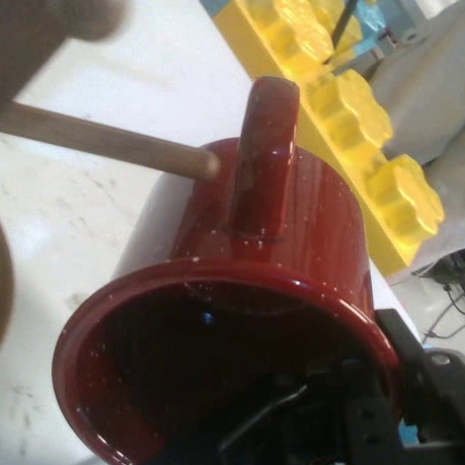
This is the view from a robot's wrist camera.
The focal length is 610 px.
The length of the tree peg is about 6.0 cm.
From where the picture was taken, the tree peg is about 18.0 cm away.
